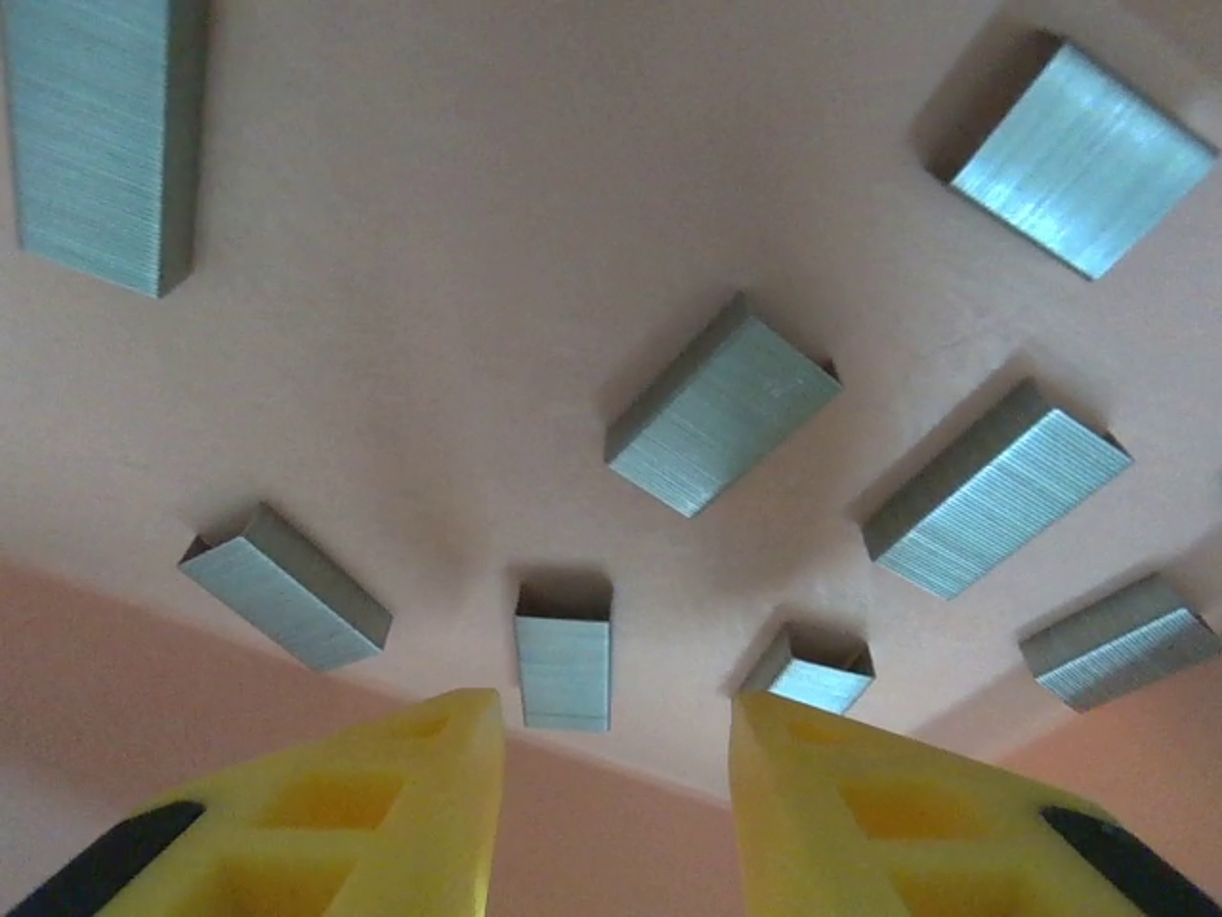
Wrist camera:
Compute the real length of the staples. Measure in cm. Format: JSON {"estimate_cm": 2}
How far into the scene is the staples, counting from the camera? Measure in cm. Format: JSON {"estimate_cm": 8}
